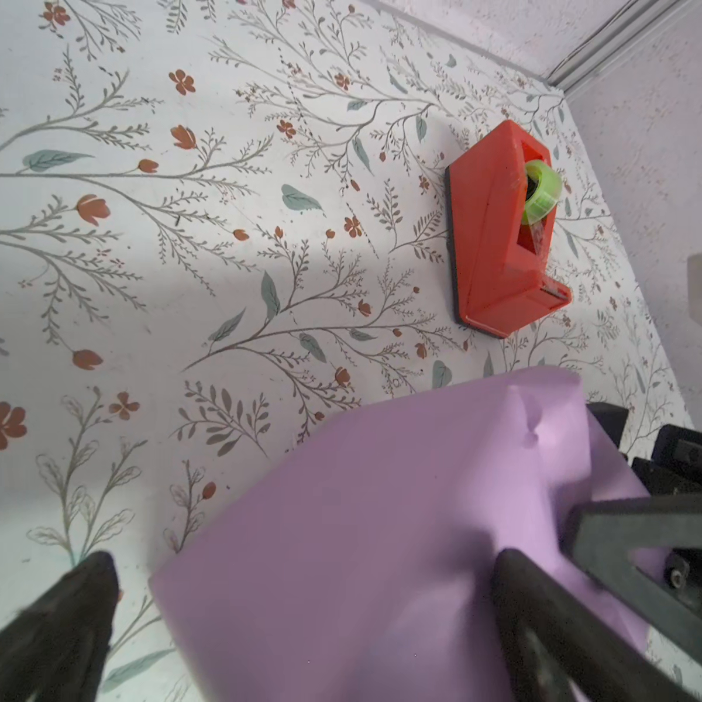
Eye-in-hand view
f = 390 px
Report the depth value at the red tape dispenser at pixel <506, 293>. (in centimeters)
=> It's about 29.2 centimeters away.
